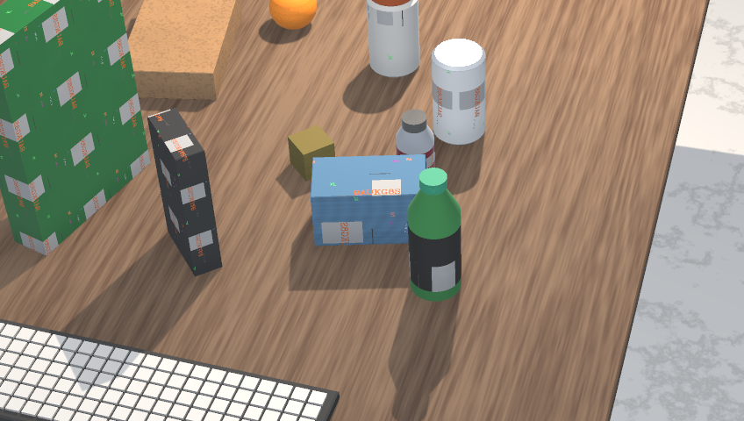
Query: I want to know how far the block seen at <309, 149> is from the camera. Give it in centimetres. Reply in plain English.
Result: In this image, the depth of the block seen at <309, 149> is roughly 186 centimetres.
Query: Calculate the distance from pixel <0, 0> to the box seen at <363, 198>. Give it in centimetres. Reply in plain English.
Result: The Euclidean distance from pixel <0, 0> to the box seen at <363, 198> measures 77 centimetres.
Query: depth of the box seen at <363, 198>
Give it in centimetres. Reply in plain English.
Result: The box seen at <363, 198> lies at roughly 174 centimetres from the camera.
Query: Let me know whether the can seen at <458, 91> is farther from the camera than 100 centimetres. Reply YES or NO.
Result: YES.
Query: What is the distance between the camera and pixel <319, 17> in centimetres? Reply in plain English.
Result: Looking through the camera, pixel <319, 17> is about 215 centimetres away.
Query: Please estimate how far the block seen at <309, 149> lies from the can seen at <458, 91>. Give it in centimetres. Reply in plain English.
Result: The block seen at <309, 149> and the can seen at <458, 91> sit about 19 centimetres from each other.
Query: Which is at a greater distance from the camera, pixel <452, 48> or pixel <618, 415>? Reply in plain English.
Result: Ranking pixel <452, 48> and pixel <618, 415> by depth, the farther comes out as pixel <618, 415>.
